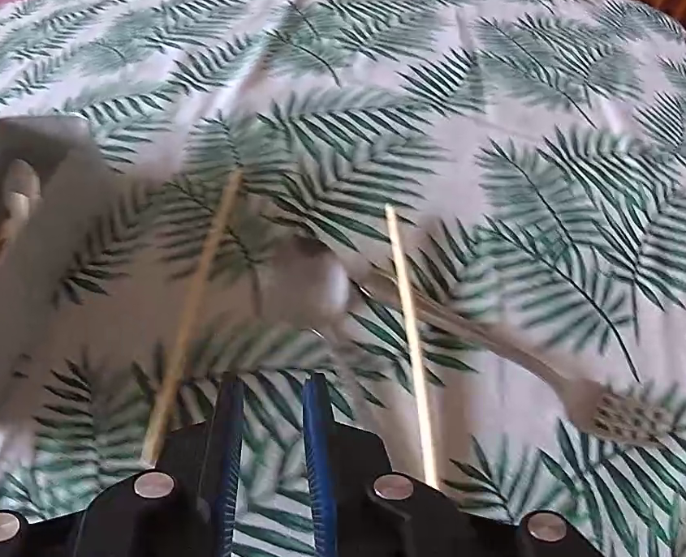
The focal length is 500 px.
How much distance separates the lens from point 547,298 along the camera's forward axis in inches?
10.12

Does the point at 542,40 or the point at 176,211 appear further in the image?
the point at 542,40

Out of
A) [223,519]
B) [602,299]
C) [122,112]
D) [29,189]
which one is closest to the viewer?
[223,519]

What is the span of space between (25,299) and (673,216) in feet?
1.355

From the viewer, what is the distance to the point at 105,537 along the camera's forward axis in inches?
2.41

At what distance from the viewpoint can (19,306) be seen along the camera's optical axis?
23.3 cm

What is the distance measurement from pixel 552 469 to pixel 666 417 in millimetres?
75

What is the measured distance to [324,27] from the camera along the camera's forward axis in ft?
1.431

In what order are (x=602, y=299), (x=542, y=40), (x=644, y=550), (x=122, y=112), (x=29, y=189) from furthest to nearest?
1. (x=542, y=40)
2. (x=122, y=112)
3. (x=29, y=189)
4. (x=602, y=299)
5. (x=644, y=550)

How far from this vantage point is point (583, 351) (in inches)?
9.36

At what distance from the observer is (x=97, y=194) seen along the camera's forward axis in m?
0.292

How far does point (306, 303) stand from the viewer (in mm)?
259

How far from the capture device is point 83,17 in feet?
1.670

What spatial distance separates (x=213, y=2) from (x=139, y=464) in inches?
19.44

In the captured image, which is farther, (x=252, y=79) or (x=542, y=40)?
(x=542, y=40)

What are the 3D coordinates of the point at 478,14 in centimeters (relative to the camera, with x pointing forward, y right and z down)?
(45.2, 14.8, -26.7)

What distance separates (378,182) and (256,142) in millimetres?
93

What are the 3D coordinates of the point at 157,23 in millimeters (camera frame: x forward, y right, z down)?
(470, -195, -282)

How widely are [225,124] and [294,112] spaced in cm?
5.2

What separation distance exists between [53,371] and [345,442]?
20.7 centimetres

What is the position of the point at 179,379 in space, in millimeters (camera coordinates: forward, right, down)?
(234, -80, 50)

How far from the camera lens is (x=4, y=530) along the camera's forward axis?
2.29 inches

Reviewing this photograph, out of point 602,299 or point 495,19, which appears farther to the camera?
point 495,19
